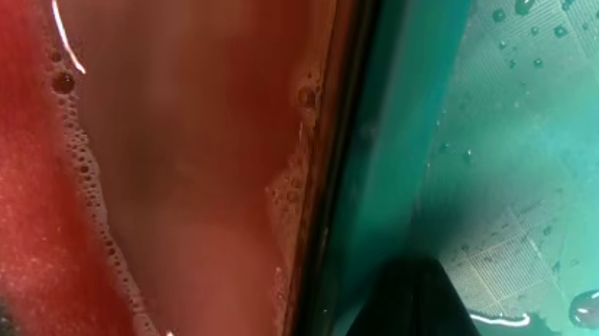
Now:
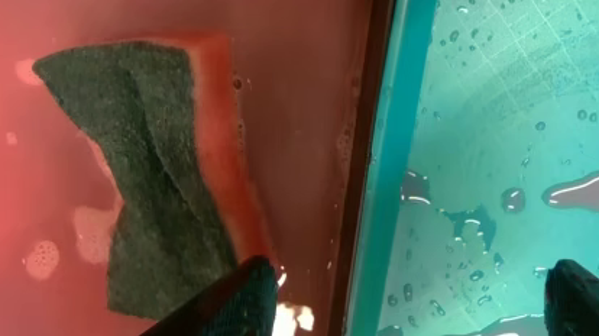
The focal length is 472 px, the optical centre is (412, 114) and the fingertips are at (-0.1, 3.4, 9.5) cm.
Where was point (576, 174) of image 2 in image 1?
out of view
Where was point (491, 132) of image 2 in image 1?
[572, 195]
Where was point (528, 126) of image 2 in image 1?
out of view
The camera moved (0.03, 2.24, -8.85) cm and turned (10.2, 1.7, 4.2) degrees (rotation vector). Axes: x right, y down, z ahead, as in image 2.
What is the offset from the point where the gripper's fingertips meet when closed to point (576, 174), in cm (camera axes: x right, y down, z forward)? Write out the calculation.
Match in image 1: out of view, so can't triangulate
Depth by eye ≈ 17.9 cm
Right of the camera = (x − centre x) × depth / focal length = (576 − 412) × 17.9 / 472 = 6.2 cm
Down from the camera = (y − centre y) × depth / focal length = (174 − 114) × 17.9 / 472 = 2.3 cm
Offset = (right, down, depth) − fingertips = (6.2, 2.3, 17.9) − (-0.1, 3.4, 9.5) = (6.3, -1.1, 8.4) cm
Between the fingers? no
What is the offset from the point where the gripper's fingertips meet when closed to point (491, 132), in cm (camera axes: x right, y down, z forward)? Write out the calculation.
Match in image 1: (572, 195)
Lens distortion: small
Without the rotation = (572, 195) rotated by (-10.2, -1.7, -4.2) degrees = (572, 272)
Disparity in y = 272 − 132 = 140 px
Pixels from centre = 272 − 114 = 158 px
Depth = (focal length × move down − pixels from centre × move ahead) / disparity = (472 × 2.24 − 158 × (-8.85)) / 140 = (1057.28 − (-1398.3)) / 140 = 2455.58 / 140 = 17.5 cm
Right of the camera = (x − centre x) × depth / focal length = (491 − 412) × 17.5 / 472 = 2.9 cm
Down from the camera = (y − centre y) × depth / focal length = (132 − 114) × 17.5 / 472 = 0.7 cm
Offset = (right, down, depth) − fingertips = (2.9, 0.7, 17.5) − (-0.1, 3.4, 9.5) = (3.0, -2.7, 8.0) cm
Between the fingers? no
